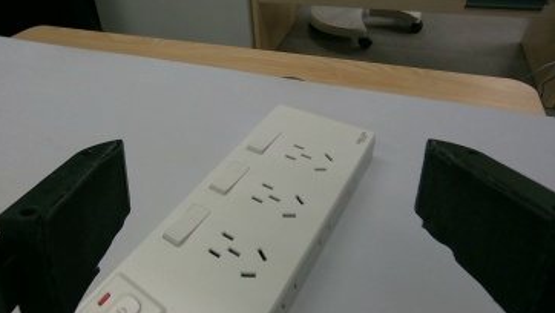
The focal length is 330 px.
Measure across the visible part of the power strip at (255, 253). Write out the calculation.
Actual span ≈ 8.9 cm
Opposite edges: (193, 191), (296, 294)
Span in the image = √((296 − 193)² + (294 − 191)²) = 146 px
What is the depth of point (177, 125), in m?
0.324
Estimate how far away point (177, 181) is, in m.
0.266
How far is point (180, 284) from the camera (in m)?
0.174
